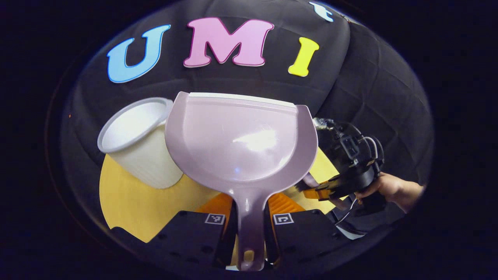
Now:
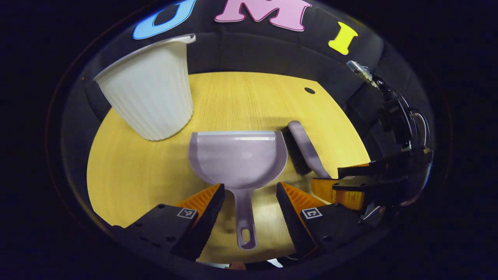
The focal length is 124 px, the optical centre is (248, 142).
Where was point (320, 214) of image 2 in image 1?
on the gripper
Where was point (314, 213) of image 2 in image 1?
on the gripper
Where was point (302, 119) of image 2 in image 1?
hidden
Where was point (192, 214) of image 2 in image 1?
on the gripper
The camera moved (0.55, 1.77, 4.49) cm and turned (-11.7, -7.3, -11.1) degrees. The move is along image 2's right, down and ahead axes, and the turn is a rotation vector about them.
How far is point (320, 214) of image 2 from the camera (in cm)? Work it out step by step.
Match in image 1: it moves with the camera, so can't triangulate
Estimated depth ≈ 6.4 cm
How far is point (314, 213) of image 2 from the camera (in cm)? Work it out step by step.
Match in image 1: it moves with the camera, so can't triangulate
Estimated depth ≈ 6.6 cm
